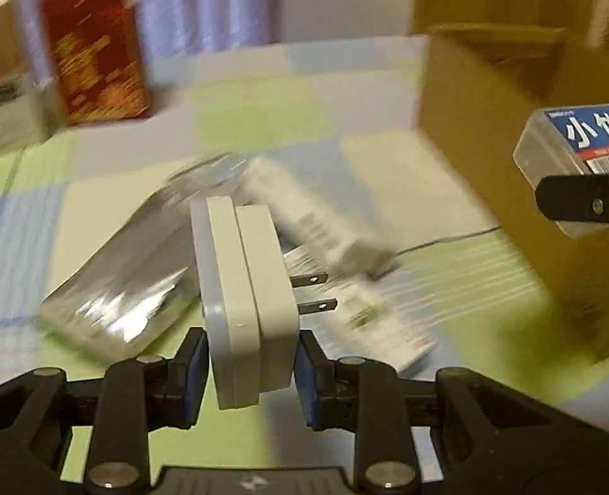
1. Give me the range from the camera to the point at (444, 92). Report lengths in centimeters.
Its depth is about 44.3 cm.
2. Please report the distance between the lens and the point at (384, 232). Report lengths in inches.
15.7 in, roughly.
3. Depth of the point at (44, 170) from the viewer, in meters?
I'd say 0.441 m.
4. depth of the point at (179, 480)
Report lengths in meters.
Roughly 0.060 m.
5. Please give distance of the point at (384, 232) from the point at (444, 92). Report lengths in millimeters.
approx 166 mm
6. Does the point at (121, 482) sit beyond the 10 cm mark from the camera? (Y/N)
N
